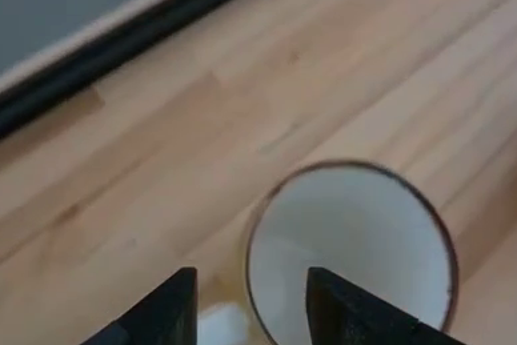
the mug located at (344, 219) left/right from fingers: right 43 mm
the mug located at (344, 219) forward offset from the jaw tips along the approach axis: 76 mm
